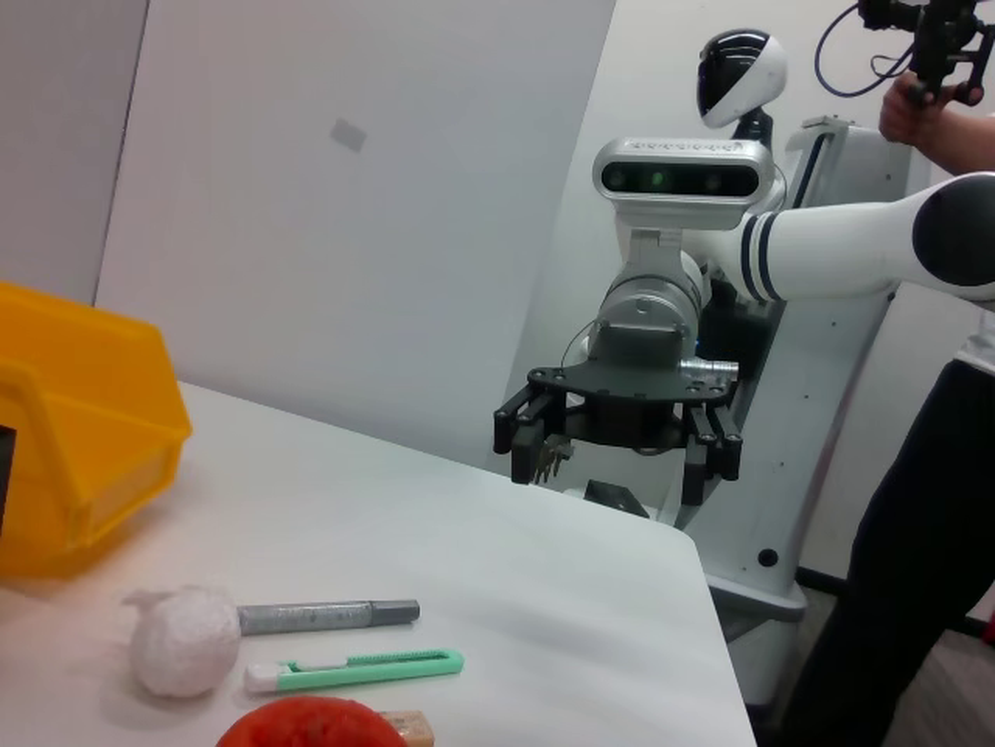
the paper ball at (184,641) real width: 4.8 cm
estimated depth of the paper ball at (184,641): 43.7 cm
